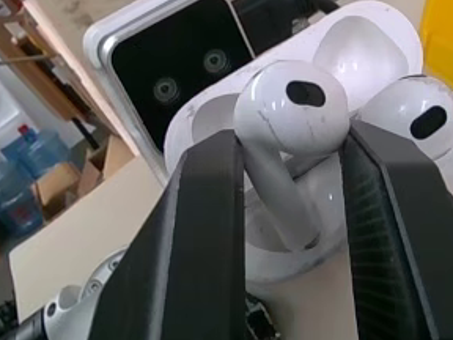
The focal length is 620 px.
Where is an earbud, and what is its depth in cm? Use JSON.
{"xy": [291, 109], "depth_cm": 9.4}
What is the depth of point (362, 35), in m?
0.12
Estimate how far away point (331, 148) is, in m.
0.10
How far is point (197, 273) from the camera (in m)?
0.07
